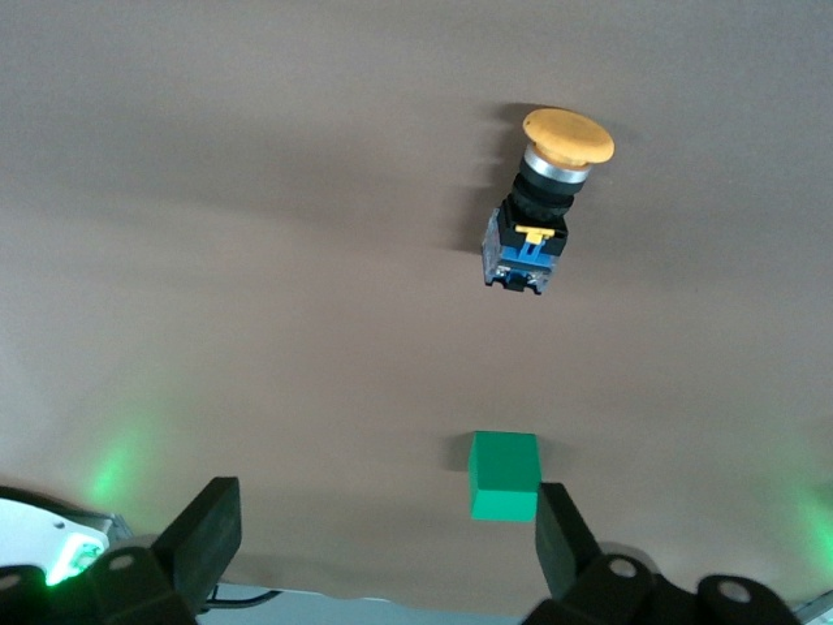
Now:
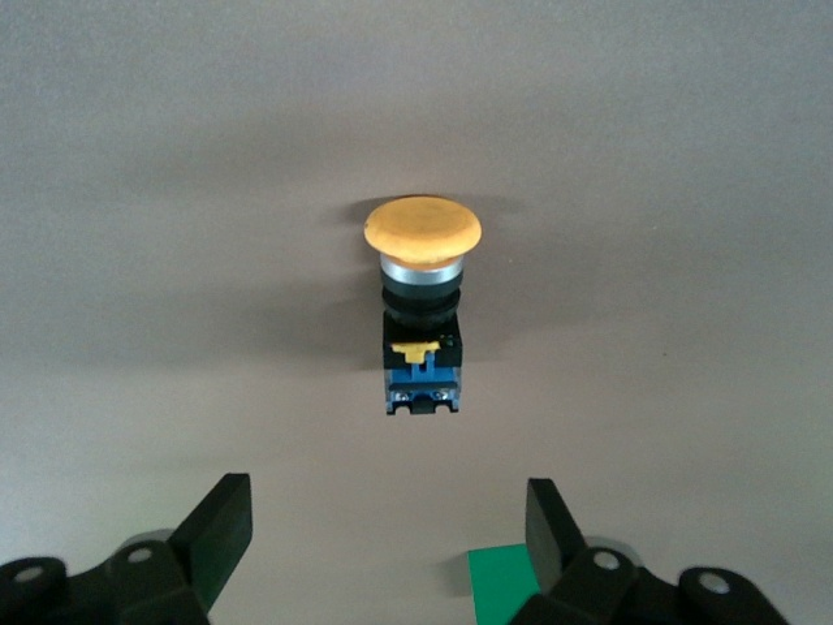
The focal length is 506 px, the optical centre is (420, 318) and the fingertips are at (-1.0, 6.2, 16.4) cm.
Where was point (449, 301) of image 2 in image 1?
[568, 200]
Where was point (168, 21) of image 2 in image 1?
out of view
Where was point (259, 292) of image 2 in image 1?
[400, 161]
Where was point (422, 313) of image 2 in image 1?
[547, 204]
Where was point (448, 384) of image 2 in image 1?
[543, 269]
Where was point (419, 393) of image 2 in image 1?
[516, 273]
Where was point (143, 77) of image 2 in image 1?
out of view
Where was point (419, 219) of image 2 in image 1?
[570, 127]
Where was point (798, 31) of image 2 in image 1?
out of view
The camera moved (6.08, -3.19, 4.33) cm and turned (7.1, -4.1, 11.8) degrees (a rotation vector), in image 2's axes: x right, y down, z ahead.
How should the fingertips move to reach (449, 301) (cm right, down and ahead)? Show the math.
In image 1: (568, 200)
Lens distortion: small
With the camera's turn undone = (568, 200) rotated by (-7.1, 4.1, -11.8) degrees = (583, 231)
Shift in x = 583 - 449 = 134 px
Pixels from centre = 583 - 420 = 163 px
Depth = (focal length * move right - pixels from centre * move ahead) / shift = (506 * 6.08 - 163 * 4.33) / 134 = (3076.48 - 705.79) / 134 = 2370.69 / 134 = 17.7 cm
Right of the camera = (x - centre x) * depth / focal length = (449 - 420) * 17.7 / 506 = 1.0 cm
Down from the camera = (y - centre y) * depth / focal length = (301 - 318) * 17.7 / 506 = -0.6 cm
Offset = (right, down, depth) - fingertips = (1.0, -0.6, 17.7) - (-1.0, 6.2, 16.4) = (2.0, -6.8, 1.3) cm
If I closed now, would that point be between the fingertips? no
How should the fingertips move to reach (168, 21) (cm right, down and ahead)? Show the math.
In image 1: out of view, so can't triangulate
Depth by eye ~ 14.5 cm
Right of the camera = (x - centre x) * depth / focal length = (168 - 420) * 14.5 / 506 = -7.2 cm
Down from the camera = (y - centre y) * depth / focal length = (21 - 318) * 14.5 / 506 = -8.5 cm
Offset = (right, down, depth) - fingertips = (-7.2, -8.5, 14.5) - (-1.0, 6.2, 16.4) = (-6.2, -14.7, -1.9) cm
If I closed now, would that point be between the fingertips? no
